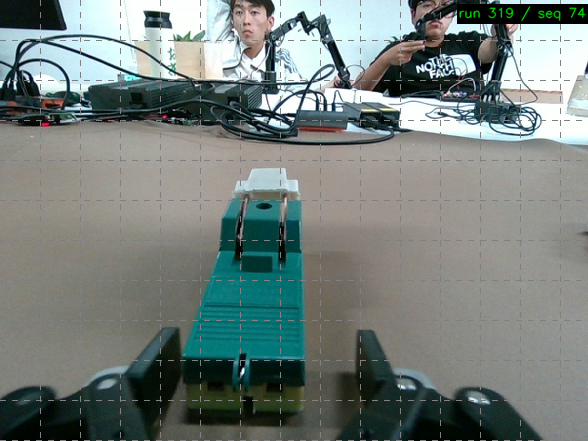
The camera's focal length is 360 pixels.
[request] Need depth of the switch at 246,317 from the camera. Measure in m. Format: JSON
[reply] {"result_m": 0.139}
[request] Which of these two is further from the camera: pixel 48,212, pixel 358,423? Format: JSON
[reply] {"result": "pixel 48,212"}
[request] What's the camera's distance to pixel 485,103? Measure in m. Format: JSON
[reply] {"result_m": 0.824}
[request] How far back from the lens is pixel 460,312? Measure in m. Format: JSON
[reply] {"result_m": 0.189}
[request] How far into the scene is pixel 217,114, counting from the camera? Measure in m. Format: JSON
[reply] {"result_m": 0.582}
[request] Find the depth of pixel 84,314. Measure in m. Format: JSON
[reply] {"result_m": 0.179}
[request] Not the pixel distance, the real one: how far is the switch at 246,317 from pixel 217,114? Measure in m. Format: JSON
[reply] {"result_m": 0.505}
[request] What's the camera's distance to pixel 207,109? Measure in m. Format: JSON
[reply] {"result_m": 0.628}
